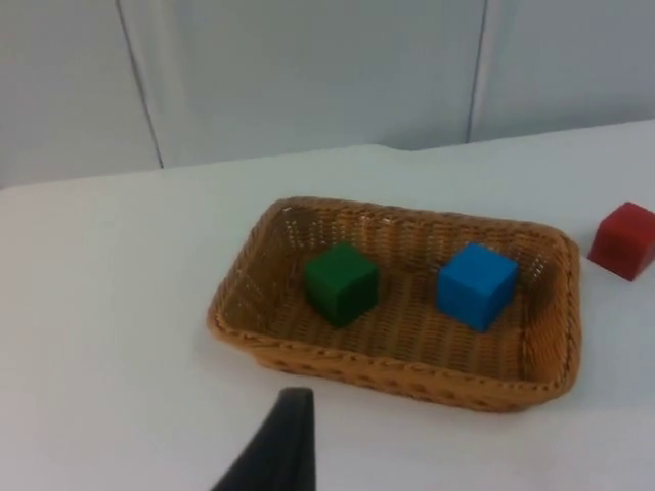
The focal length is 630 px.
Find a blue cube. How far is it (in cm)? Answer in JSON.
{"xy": [476, 284], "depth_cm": 52.8}
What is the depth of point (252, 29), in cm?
68.4
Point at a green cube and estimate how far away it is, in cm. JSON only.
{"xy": [340, 284], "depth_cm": 53.6}
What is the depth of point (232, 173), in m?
0.77
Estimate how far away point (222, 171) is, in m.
0.78
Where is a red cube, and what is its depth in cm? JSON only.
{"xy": [625, 238], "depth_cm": 58.9}
